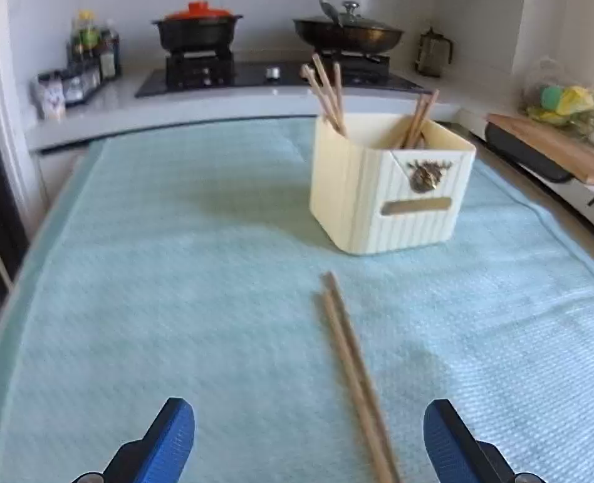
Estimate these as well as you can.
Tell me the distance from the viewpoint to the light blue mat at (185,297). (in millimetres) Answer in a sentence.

The light blue mat at (185,297) sits 363 millimetres from the camera.

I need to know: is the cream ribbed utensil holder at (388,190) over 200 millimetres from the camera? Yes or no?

Yes.

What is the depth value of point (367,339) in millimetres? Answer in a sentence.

The z-distance from the camera to point (367,339) is 328 millimetres.

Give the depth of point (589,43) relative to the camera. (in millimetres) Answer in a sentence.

Point (589,43) is at a depth of 788 millimetres.

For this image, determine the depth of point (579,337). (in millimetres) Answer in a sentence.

Point (579,337) sits 335 millimetres from the camera.

